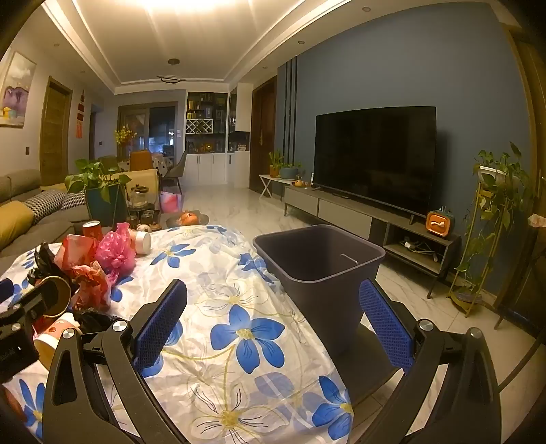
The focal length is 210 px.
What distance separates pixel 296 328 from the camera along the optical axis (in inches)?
11.34

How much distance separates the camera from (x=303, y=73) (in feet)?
8.103

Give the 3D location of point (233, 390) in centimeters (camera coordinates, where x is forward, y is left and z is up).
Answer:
(17.6, 4.3, -18.2)

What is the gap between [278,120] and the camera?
10.819ft

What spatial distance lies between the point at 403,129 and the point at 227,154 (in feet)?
13.945

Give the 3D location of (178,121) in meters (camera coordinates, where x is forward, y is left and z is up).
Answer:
(4.285, 2.250, 2.471)

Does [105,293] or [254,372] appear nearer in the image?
[254,372]

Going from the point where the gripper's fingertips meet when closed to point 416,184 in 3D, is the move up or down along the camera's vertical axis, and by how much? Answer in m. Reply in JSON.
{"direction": "up", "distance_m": 0.330}

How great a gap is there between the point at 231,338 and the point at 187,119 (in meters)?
5.293

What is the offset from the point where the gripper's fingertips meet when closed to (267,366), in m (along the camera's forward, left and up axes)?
(0.081, 0.007, -0.132)

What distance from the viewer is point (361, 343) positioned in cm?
46.9

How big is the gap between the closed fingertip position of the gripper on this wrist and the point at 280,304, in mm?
205

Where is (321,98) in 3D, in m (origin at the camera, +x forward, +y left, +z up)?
(2.266, -0.618, 1.584)

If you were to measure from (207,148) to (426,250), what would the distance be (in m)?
4.891

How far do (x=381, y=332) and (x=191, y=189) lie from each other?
4.722 m

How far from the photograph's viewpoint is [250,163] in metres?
4.625

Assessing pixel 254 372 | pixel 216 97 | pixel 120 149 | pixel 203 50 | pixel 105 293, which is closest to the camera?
pixel 254 372

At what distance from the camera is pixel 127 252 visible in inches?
13.96

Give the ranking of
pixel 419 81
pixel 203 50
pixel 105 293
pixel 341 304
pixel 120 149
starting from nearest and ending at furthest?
1. pixel 105 293
2. pixel 341 304
3. pixel 419 81
4. pixel 203 50
5. pixel 120 149

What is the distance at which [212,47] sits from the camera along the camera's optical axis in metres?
2.475

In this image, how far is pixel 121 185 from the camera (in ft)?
2.097

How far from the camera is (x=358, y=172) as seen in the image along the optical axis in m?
1.811

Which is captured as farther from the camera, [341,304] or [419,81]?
[419,81]

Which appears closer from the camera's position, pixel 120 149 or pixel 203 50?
pixel 203 50

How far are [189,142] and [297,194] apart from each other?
3570 mm

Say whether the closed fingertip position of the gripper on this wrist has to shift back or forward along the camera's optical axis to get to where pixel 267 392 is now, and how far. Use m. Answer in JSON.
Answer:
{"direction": "forward", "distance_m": 0.054}

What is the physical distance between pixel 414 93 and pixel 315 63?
1.602 meters
